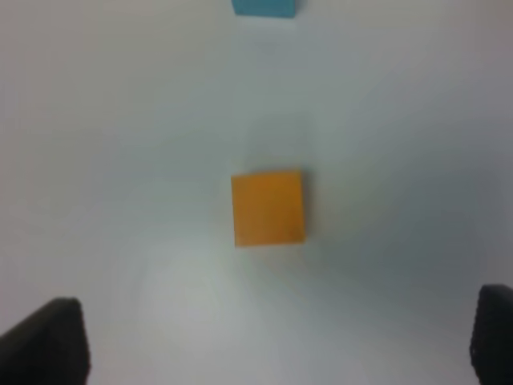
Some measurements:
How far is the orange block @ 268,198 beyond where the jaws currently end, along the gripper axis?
0.154 m
